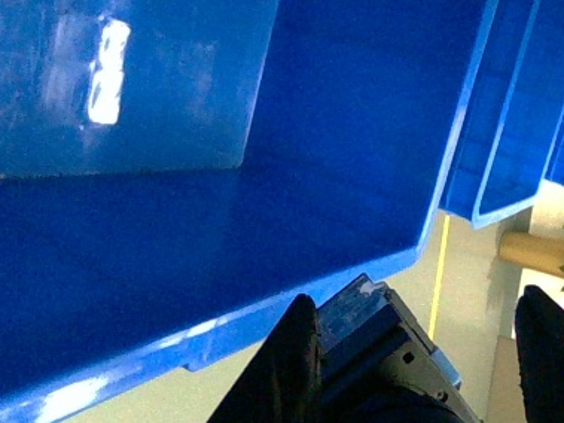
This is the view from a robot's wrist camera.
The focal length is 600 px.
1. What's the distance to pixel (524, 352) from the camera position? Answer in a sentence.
The depth is 83 mm.
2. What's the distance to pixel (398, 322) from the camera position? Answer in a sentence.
The depth is 116 mm.
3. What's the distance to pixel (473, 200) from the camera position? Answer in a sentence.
The depth is 540 mm.
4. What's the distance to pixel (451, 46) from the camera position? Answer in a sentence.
The depth is 396 mm.
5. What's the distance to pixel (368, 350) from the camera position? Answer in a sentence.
The depth is 111 mm.
